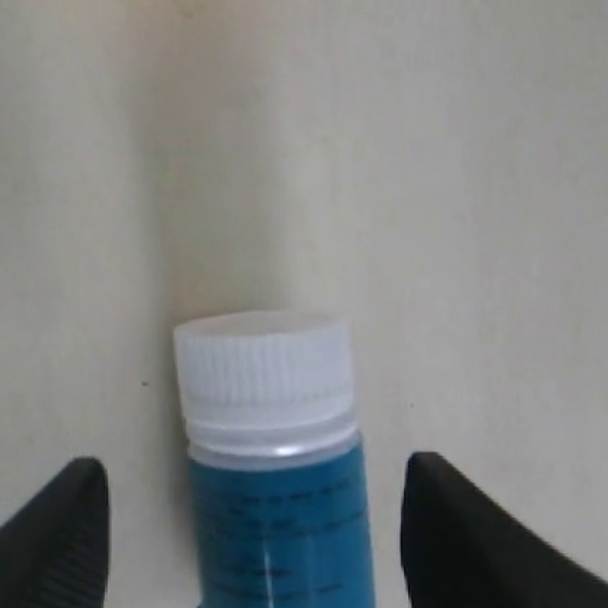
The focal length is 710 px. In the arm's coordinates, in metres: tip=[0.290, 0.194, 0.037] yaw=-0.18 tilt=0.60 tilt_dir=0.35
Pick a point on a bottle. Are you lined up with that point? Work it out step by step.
Bottle: at (279, 548)
Going straight down, the gripper lands at: (209, 475)
Error right in the image ≈ 0.011 m
Error up in the image ≈ -0.013 m
Image right, in the arm's axes = (cos(yaw), sin(yaw)) = (cos(-0.18), sin(-0.18)) = (0.984, -0.179)
Image up, in the arm's axes = (-sin(yaw), cos(yaw)) = (0.179, 0.984)
Move = error right · image right + error up · image up = 0.011 · (0.984, -0.179) + (-0.013) · (0.179, 0.984) = (0.008, -0.015) m
Target = tip + move = (0.290, 0.194) + (0.008, -0.015) = (0.298, 0.179) m
Length of the move = √(0.008² + (-0.015)²) = 0.017 m
Lined up (within 0.02 m)? 0.017 < 0.02, so yes
